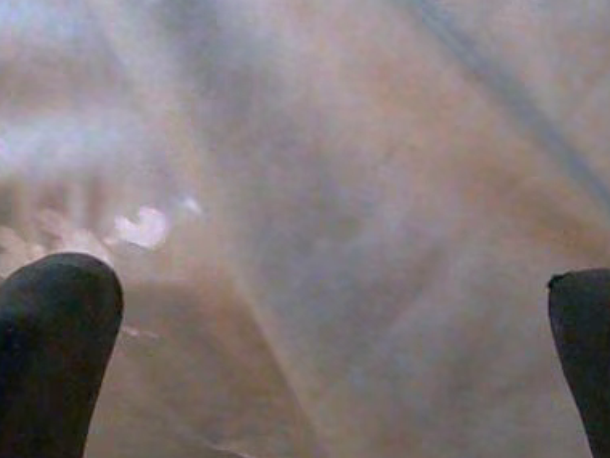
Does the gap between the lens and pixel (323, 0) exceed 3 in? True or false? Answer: true
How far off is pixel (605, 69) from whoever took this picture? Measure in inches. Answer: 6.4
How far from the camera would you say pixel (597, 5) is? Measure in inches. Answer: 6.5
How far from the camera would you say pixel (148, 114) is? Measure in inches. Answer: 6.4
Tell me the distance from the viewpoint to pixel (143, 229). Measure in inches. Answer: 6.6
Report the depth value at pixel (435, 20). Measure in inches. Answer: 6.4
